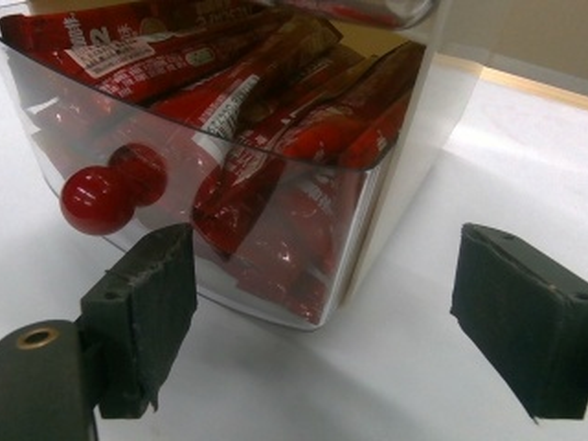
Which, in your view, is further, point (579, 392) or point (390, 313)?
point (390, 313)

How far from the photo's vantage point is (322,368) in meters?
0.13

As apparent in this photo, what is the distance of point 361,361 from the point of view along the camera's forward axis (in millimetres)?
137

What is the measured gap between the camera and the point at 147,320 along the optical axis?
6.9 centimetres

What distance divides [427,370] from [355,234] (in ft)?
0.22

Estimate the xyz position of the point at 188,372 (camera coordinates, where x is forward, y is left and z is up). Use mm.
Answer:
(128, 34, -49)

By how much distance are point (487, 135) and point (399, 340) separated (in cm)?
17.5

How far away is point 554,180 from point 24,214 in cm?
27.1

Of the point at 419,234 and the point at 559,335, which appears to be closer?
the point at 559,335

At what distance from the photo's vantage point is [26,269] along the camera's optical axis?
0.15 metres

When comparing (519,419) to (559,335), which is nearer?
(559,335)

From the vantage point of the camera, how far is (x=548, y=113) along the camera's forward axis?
0.959 feet

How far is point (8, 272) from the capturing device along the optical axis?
5.78 inches

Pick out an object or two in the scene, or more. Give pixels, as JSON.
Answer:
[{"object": "red ball knob", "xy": [96, 199]}]

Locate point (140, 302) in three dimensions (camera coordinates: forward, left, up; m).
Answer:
(0.066, 0.026, -0.014)

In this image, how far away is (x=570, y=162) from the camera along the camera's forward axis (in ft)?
0.80

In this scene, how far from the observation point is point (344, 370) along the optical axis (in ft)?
0.44
